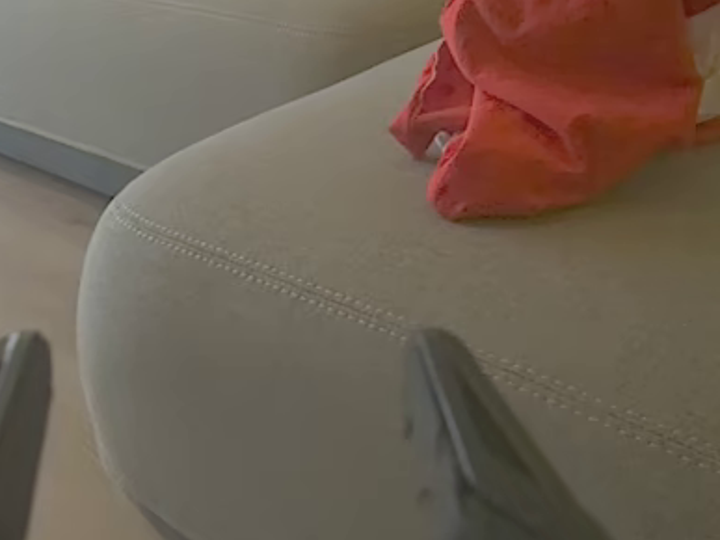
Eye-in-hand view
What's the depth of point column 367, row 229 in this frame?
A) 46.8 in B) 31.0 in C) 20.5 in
C
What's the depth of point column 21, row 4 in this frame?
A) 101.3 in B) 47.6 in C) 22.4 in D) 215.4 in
B
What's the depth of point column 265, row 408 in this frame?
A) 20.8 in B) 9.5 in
A
